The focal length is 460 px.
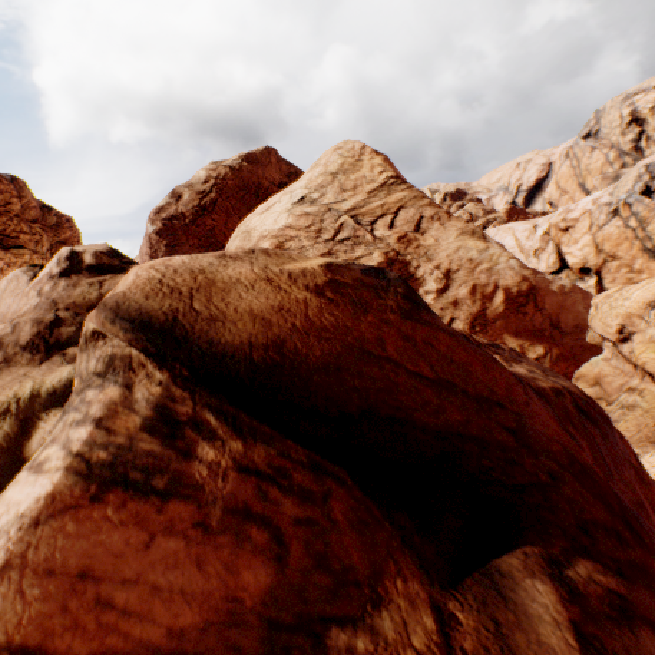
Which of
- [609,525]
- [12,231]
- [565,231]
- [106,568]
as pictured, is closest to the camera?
[106,568]

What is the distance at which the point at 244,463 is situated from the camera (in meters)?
4.66

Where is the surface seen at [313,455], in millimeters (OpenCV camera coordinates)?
(-175, 1266, 4871)

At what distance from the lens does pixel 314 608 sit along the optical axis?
4.22m

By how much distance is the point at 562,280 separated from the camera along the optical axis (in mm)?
32988

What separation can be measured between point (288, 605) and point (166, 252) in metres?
52.3

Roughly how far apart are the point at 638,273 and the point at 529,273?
21.8 meters

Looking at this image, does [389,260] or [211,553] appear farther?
[389,260]

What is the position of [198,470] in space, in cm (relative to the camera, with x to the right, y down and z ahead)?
(-126, 135, 447)

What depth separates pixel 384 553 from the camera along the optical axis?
15.3 feet

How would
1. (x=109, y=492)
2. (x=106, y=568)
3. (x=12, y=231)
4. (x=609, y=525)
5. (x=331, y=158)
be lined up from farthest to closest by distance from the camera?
(x=331, y=158)
(x=12, y=231)
(x=609, y=525)
(x=109, y=492)
(x=106, y=568)

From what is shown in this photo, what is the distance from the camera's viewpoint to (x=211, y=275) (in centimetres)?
583

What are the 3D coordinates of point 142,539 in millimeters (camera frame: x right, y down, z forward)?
(-1519, 1698, 3800)

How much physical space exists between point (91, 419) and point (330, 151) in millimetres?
42487

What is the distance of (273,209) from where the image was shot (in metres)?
39.5

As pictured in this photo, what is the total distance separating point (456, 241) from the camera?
34.2 metres

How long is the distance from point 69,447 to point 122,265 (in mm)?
6029

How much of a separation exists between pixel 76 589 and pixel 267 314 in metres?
3.18

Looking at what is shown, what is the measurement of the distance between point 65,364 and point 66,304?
1671 millimetres

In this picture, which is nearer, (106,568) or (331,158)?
(106,568)

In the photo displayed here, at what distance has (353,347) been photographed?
18.2 ft

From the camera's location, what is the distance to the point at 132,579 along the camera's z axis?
3.58 m

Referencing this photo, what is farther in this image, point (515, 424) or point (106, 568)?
point (515, 424)
